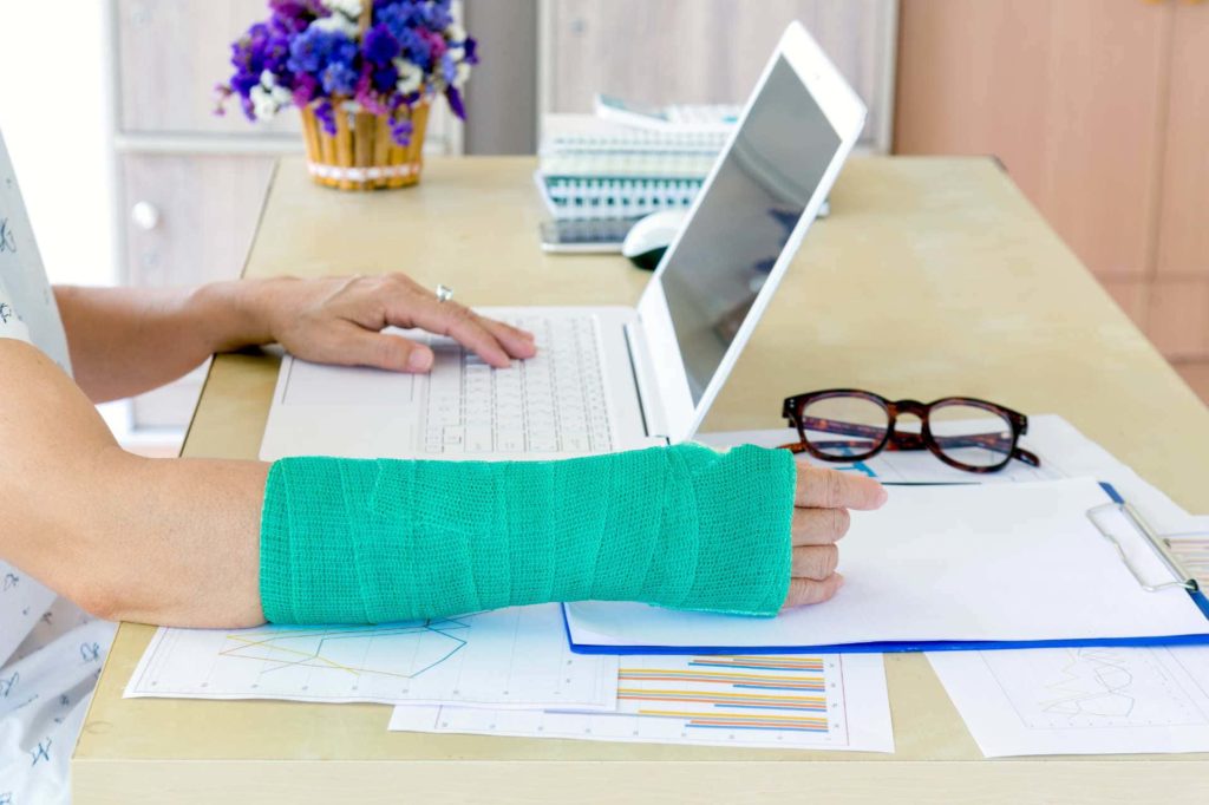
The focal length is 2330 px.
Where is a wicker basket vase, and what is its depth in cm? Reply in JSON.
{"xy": [364, 150], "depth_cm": 182.0}
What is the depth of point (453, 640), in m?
1.075
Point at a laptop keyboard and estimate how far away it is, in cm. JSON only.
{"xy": [520, 397], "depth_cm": 134.5}
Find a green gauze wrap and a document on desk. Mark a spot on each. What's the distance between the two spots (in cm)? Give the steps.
Green gauze wrap: at (524, 536), depth ≈ 105.8 cm
Document on desk: at (710, 705), depth ≈ 103.0 cm
Difference across the image ≈ 11.0 cm
Depth difference = 105.8 - 103.0 = 2.8 cm
Distance = sqrt(difference across the image^2 + depth difference^2) = sqrt(11.0^2 + 2.8^2) = 11.4 cm
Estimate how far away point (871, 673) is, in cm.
105.9
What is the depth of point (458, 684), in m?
1.039
